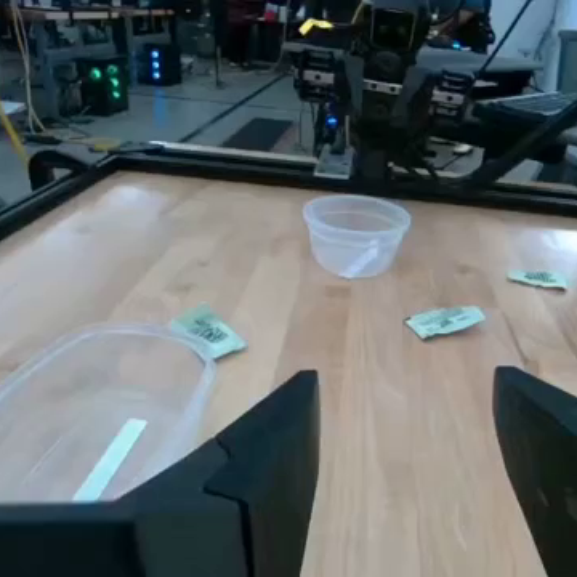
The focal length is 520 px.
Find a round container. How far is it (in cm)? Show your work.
Location: (348, 249)
Endpoints: (310, 237), (401, 237)
Size in the image = 401 - 310 = 91 px
Real size ≈ 8.9 cm
Distance = focal length × real size / size in the image = 520 × 8.9 / 91 = 50.9 cm
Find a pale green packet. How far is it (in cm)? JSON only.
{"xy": [196, 322], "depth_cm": 41.9}
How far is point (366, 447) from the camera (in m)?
0.317
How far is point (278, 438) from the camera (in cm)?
7.4
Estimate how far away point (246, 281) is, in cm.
48.7
